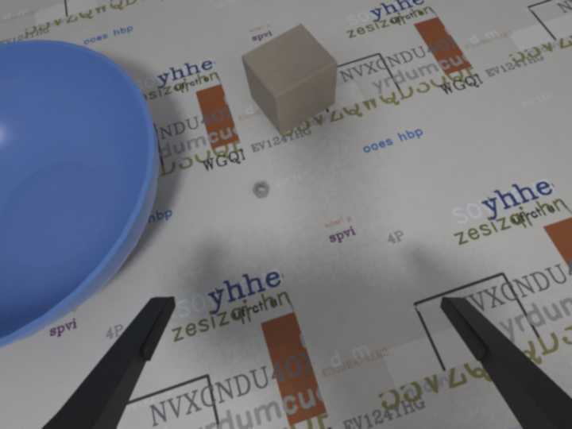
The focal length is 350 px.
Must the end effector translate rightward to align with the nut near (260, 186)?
No.
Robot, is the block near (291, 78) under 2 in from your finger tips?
No.
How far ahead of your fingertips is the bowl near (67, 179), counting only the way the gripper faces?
12.7 cm more.
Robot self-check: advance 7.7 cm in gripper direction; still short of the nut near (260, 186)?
Yes.
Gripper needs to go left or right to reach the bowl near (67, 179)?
That's left.
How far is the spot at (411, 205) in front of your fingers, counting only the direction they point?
About 9.8 cm, forward only.
